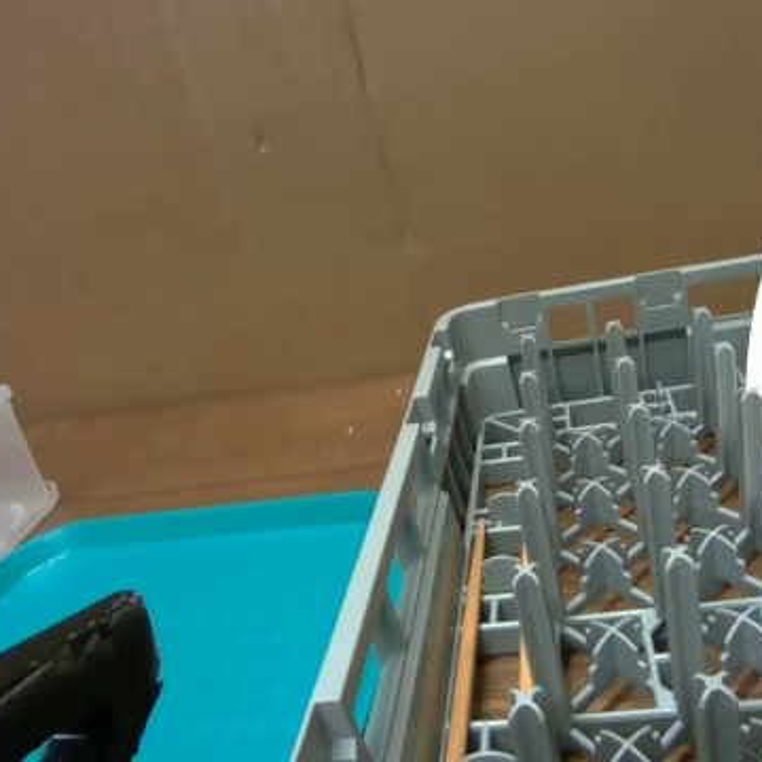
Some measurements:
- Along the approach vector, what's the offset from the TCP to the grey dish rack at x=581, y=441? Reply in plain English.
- In the pointing direction, the distance still to close between the jaws and the grey dish rack at x=581, y=441 is 25.7 cm.
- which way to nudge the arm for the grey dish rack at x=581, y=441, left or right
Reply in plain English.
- With the gripper as reference, the grey dish rack at x=581, y=441 sits to the right.
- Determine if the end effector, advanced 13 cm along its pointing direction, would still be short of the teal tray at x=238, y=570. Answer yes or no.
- yes
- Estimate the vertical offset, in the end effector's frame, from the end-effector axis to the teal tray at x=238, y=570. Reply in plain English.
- The up/down offset of the teal tray at x=238, y=570 from the tool axis, in the tool frame, is 16.6 cm down.
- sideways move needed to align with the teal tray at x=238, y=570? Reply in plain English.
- The lateral offset of the teal tray at x=238, y=570 from the gripper fingertips is 12.6 cm to the left.
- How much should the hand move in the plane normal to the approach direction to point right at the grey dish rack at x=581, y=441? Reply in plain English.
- The alignment correction needed for the grey dish rack at x=581, y=441 in gripper coordinates is 5.4 cm to the right and 11.6 cm down.
